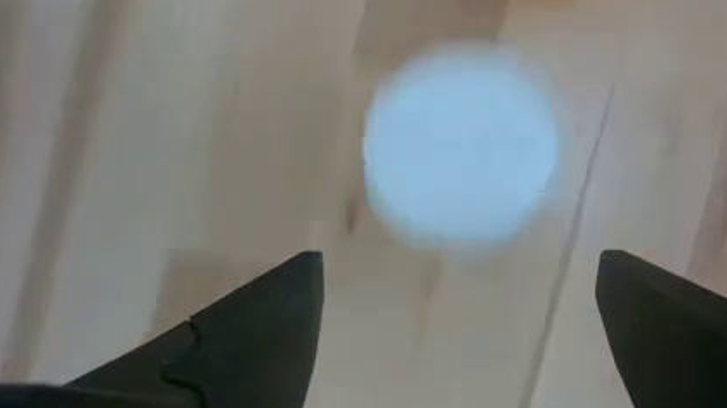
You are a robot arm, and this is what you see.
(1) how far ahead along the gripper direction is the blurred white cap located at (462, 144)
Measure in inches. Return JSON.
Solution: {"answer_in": 0.9}
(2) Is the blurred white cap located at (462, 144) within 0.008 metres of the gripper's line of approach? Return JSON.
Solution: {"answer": false}
